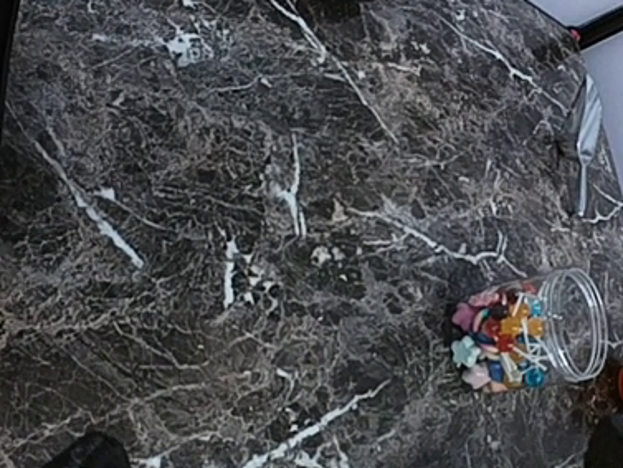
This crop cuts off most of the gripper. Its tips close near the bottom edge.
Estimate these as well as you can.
- How far off is the jar from the hand's fingertips?
Options: 0.318 m | 0.225 m | 0.449 m
- 0.318 m
